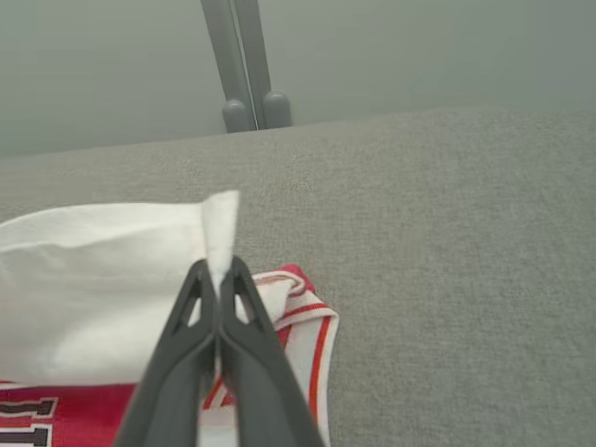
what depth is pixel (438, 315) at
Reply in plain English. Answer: From where the picture was taken, pixel (438, 315) is about 0.225 m away.
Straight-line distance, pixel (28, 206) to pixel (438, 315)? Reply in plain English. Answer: Pixel (438, 315) lies at a distance from pixel (28, 206) of about 0.313 m.
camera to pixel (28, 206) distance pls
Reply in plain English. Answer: Pixel (28, 206) has a depth from the camera of 0.323 m.
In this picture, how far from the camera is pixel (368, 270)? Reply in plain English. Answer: The range from the camera to pixel (368, 270) is 0.247 m.
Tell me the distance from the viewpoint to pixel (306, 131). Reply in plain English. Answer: Pixel (306, 131) sits 0.381 m from the camera.
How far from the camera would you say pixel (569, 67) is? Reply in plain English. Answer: From where the picture was taken, pixel (569, 67) is about 0.646 m away.
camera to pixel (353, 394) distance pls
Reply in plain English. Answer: Relative to the camera, pixel (353, 394) sits at a depth of 0.198 m.
